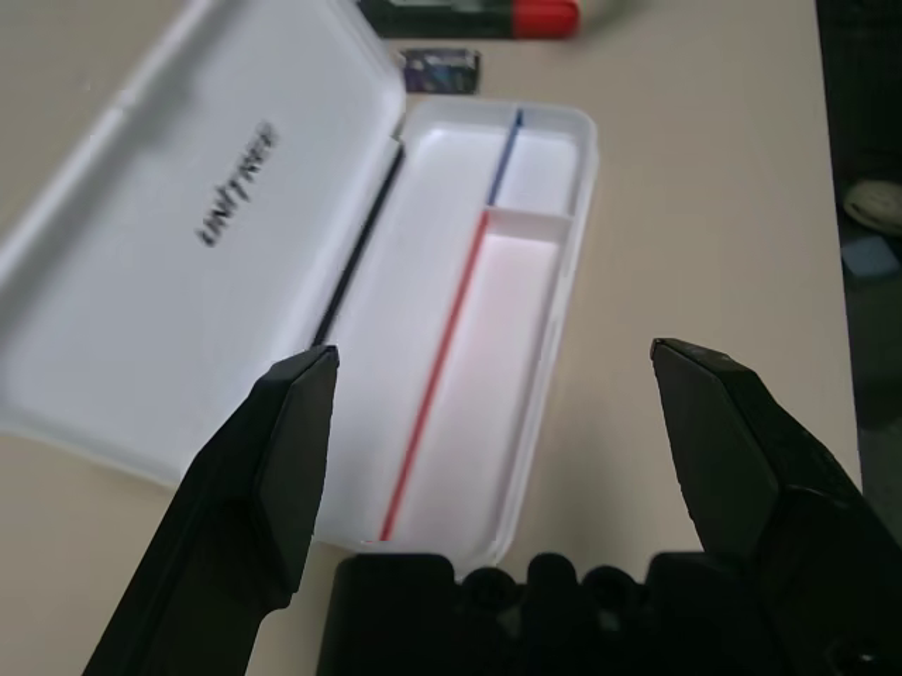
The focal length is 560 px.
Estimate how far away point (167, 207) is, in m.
0.170
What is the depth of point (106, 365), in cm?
15.3
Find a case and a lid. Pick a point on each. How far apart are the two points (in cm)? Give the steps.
Case: pixel (255, 210), depth ≈ 19.7 cm
Lid: pixel (174, 264), depth ≈ 17.1 cm
Difference across the image ≈ 2.8 cm
Depth difference = 19.7 - 17.1 = 2.6 cm
Distance = √(difference across the image² + depth difference²) = √(2.8² + 2.6²) = 3.8 cm
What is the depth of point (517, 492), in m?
0.183
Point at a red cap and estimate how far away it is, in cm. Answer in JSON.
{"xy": [550, 24], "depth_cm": 29.1}
